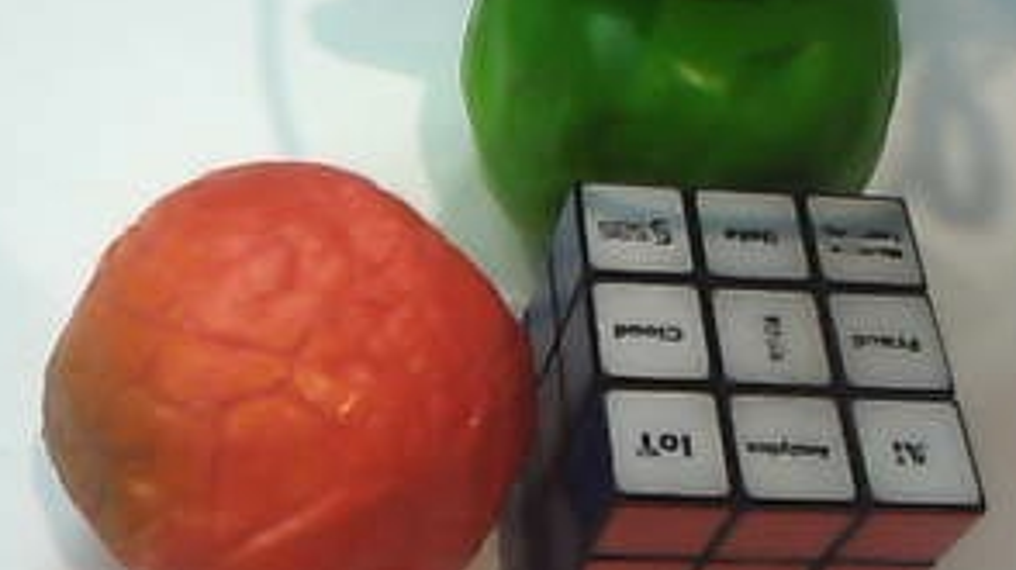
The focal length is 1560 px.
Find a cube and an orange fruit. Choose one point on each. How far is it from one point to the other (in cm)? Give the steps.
Cube: pixel (755, 475), depth ≈ 22.6 cm
Orange fruit: pixel (285, 381), depth ≈ 21.1 cm
Difference in the image plane ≈ 6.8 cm
Depth difference = 22.6 − 21.1 = 1.5 cm
Distance = √(difference in the image plane² + depth difference²) = √(6.8² + 1.5²) = 7.0 cm
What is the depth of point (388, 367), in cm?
21.4
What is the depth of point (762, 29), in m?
0.260
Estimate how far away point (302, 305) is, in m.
0.215
